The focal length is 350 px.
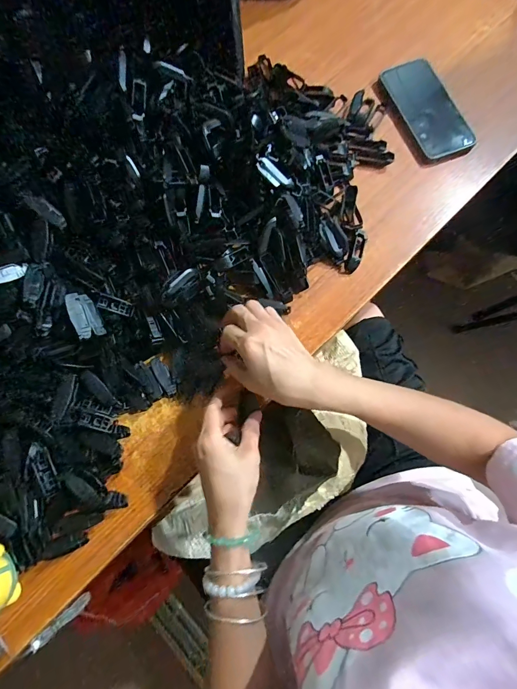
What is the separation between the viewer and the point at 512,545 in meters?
0.24

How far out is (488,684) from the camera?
0.544 ft

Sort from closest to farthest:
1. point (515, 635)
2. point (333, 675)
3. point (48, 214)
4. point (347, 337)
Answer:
point (515, 635) → point (333, 675) → point (48, 214) → point (347, 337)

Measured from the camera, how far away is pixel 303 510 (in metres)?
0.39

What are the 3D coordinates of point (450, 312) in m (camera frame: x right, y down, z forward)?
(0.568, -0.095, 1.034)

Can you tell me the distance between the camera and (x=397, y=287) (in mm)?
1152

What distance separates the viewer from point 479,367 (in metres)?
1.04

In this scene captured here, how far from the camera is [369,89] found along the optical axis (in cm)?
52.1

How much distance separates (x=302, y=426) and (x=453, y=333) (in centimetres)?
76.9

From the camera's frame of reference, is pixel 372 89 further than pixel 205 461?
Yes

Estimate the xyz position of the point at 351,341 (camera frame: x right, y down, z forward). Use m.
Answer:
(0.142, -0.005, 0.531)

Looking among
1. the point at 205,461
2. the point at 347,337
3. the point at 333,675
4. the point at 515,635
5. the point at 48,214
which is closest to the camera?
the point at 515,635

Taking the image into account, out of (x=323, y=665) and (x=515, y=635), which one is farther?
(x=323, y=665)

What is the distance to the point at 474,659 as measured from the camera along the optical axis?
0.17m

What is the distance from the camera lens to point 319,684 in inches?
8.31

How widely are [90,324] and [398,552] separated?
0.35 m

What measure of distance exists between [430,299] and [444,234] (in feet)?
0.70

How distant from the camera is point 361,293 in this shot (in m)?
0.45

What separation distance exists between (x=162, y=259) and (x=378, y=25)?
1.753 feet

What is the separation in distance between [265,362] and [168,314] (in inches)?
5.89

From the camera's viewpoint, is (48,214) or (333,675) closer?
(333,675)

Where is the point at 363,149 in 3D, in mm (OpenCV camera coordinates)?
(145, -270, 485)

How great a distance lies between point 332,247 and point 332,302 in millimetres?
70
